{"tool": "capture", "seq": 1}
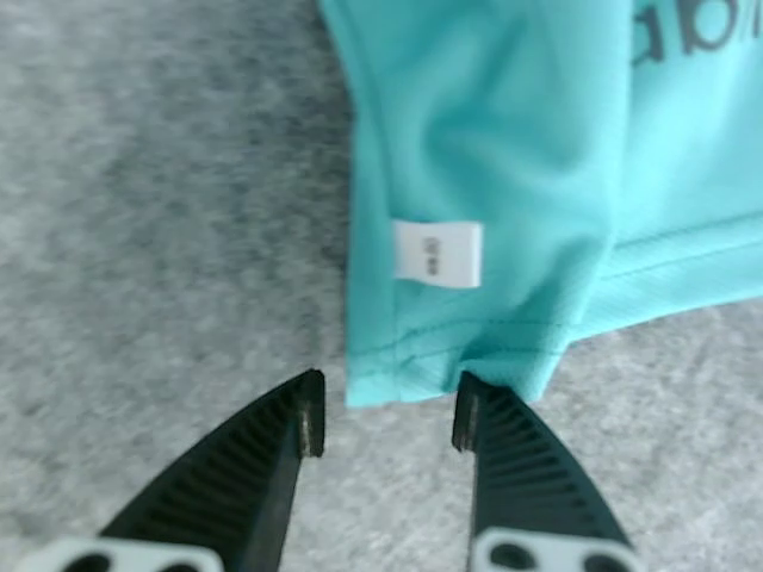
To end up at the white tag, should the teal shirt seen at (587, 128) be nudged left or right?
Left

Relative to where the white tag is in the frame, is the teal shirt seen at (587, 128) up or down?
Up

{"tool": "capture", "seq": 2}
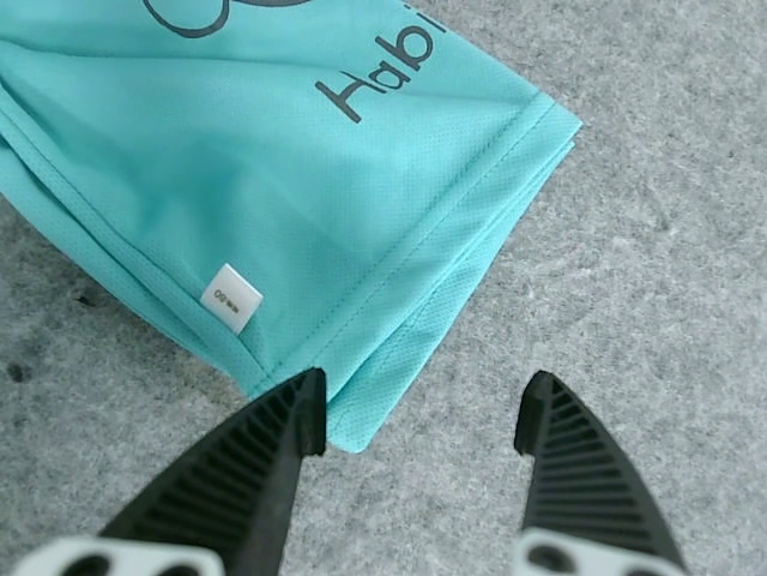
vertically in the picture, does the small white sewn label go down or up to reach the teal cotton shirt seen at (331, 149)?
Up

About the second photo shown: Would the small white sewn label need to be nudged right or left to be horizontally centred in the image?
Right

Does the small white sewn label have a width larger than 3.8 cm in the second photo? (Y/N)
N

